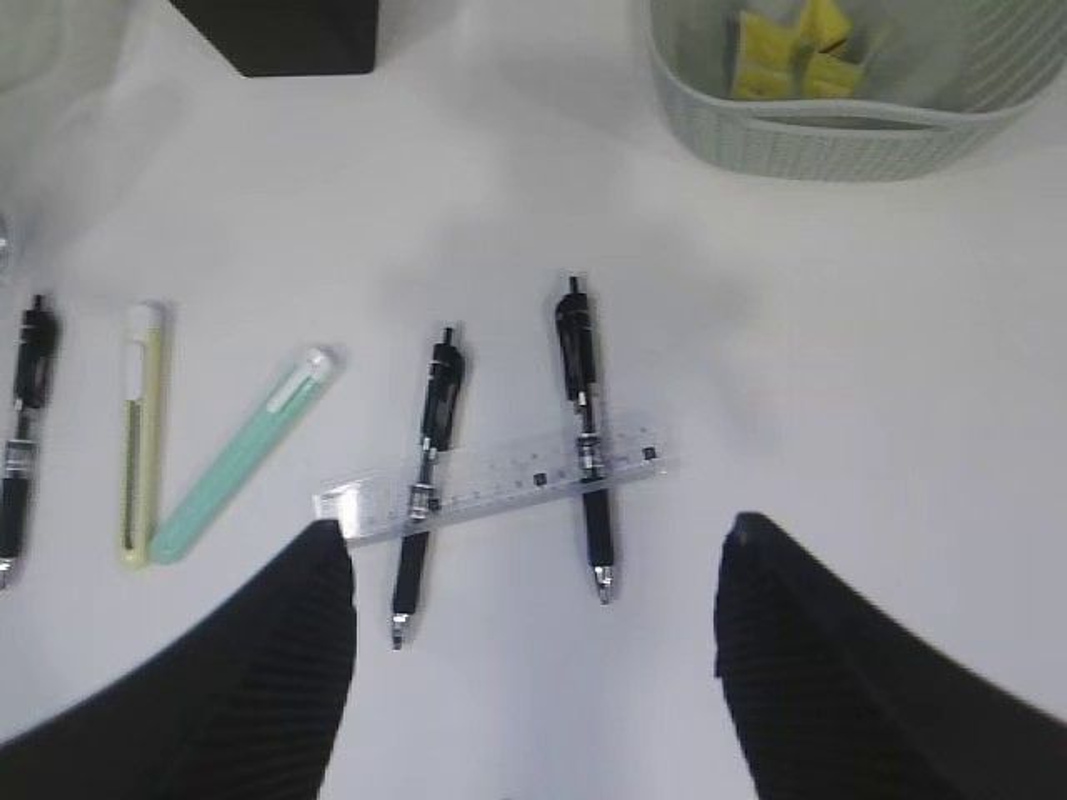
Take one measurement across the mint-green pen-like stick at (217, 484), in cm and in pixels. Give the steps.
Physical span: about 12.8 cm
Edge pixels: (154, 560), (328, 354)
Span in pixels = sqrt((328 - 154)^2 + (560 - 354)^2) = 270 px
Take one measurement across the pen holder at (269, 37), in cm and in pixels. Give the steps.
Physical span: about 8.1 cm
Edge pixels: (205, 38), (375, 38)
Span in pixels = 375 - 205 = 170 px
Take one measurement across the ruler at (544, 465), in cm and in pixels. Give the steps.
Physical span: about 16.0 cm
Edge pixels: (323, 518), (665, 437)
Span in pixels = sqrt((665 - 323)^2 + (518 - 437)^2) = 351 px
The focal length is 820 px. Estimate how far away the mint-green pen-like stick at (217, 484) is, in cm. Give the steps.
Depth = focal length * physical span / span in pixels = 820 * 12.8 / 270 = 38.9 cm
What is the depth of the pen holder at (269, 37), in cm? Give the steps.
Depth = focal length * physical span / span in pixels = 820 * 8.1 / 170 = 39.1 cm
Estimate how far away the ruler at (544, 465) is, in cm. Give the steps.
Depth = focal length * physical span / span in pixels = 820 * 16.0 / 351 = 37.4 cm
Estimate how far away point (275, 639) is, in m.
0.09
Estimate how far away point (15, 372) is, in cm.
42.9
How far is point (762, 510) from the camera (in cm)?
35.6
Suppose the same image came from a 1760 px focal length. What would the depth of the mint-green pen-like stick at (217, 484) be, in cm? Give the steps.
Depth = focal length * physical span / span in pixels = 1760 * 12.8 / 270 = 83.4 cm
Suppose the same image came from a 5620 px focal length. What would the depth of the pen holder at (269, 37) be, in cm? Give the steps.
Depth = focal length * physical span / span in pixels = 5620 * 8.1 / 170 = 267.8 cm
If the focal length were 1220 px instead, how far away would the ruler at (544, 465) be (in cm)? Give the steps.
Depth = focal length * physical span / span in pixels = 1220 * 16.0 / 351 = 55.6 cm
